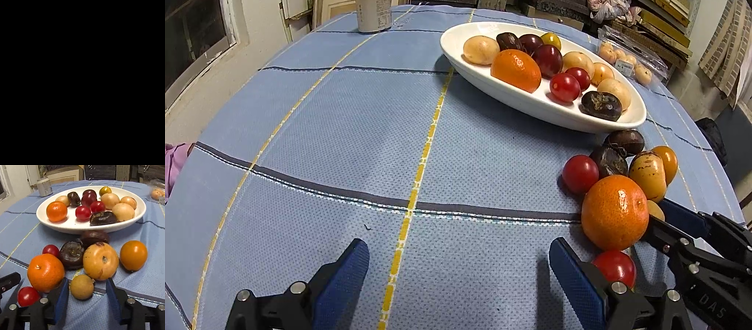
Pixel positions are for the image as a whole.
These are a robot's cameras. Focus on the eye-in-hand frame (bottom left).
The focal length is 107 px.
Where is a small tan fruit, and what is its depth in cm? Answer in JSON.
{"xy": [82, 287], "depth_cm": 10.8}
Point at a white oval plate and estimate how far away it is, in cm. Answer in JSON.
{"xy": [71, 228], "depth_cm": 14.9}
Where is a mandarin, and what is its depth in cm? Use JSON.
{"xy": [46, 272], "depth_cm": 10.7}
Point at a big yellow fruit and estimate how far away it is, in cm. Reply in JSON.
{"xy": [100, 261], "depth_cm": 11.4}
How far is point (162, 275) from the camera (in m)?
0.124
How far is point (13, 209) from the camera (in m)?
0.370
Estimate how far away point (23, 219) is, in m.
0.289
